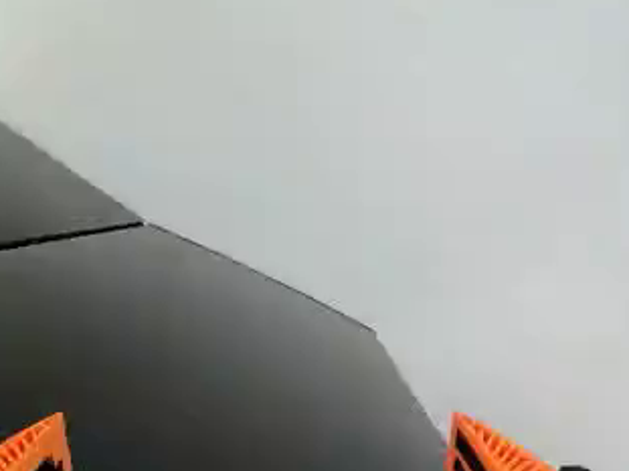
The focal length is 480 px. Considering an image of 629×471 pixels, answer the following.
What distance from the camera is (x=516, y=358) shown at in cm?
92.9

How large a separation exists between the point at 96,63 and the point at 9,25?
0.167 metres

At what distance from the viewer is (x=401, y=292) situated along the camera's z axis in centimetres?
91.1

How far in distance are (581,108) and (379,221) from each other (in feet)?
1.221

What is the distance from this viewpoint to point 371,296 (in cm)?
90.9

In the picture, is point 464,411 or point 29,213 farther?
point 464,411

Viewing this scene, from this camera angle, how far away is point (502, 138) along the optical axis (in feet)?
2.971

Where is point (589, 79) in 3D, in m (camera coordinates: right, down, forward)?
(0.445, -0.246, 0.909)

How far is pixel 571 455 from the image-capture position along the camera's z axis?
0.941 meters

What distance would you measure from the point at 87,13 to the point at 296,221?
19.86 inches

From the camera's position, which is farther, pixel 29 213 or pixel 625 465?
pixel 625 465

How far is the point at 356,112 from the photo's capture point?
89.0 centimetres

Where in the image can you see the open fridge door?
(134, 362)

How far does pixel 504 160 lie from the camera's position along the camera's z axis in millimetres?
908

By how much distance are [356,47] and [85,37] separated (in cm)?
46.4

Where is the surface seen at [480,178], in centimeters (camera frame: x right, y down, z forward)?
(28.1, -9.1, 90.7)

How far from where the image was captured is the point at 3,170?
23.34 inches
